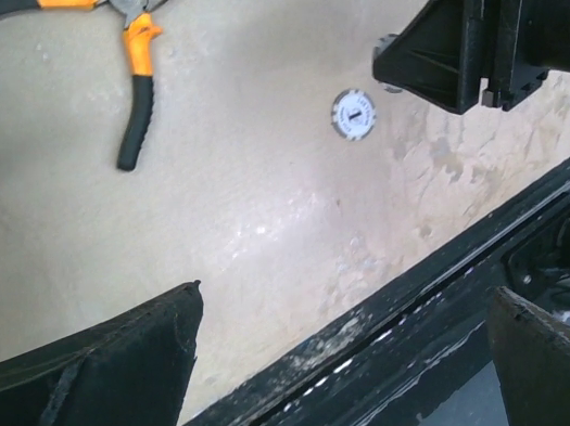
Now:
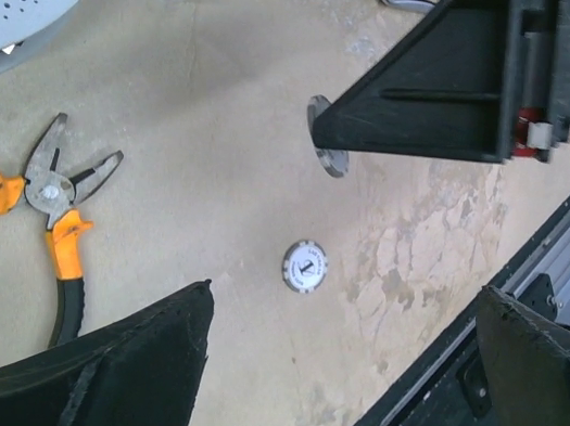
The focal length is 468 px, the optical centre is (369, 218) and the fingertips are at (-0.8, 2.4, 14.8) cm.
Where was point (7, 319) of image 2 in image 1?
[94, 103]
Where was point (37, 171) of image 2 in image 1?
out of view
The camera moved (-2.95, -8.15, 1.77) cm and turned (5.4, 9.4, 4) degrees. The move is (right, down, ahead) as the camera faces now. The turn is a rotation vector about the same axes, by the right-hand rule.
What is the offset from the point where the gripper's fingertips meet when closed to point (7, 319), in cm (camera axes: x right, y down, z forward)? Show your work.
Same point in image 1: (94, 103)
Lens distortion: small
Without the rotation = (94, 103) rotated by (-5.4, -9.4, -4) degrees = (-22, 162)
Parallax in y = 162 − 319 = -157 px
Pixels from centre = 162 − 218 = -56 px
Depth = (focal length × move down − pixels from centre × move ahead) ÷ parallax = (468 × (-8.15) − (-56) × 1.77) ÷ (-157) = (-3814.2 − (-99.12)) ÷ (-157) = -3715.08 ÷ (-157) = 23.7 cm
Right of the camera ≈ -18.7 cm
Down from the camera ≈ 5.1 cm
From the fingertips = (right, down, depth) − fingertips = (-18.7, 5.1, 23.7) − (-0.8, 2.4, 14.8) = (-17.9, 2.7, 8.9) cm
Between the fingers? no
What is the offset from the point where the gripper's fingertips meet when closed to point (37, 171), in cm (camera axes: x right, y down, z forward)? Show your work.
Same point in image 1: out of view, so can't triangulate
Estimated depth ≈ 23.2 cm
Right of the camera ≈ -16.7 cm
Down from the camera ≈ -2.4 cm
From the fingertips = (right, down, depth) − fingertips = (-16.7, -2.4, 23.2) − (-0.8, 2.4, 14.8) = (-15.9, -4.8, 8.4) cm
Between the fingers? no
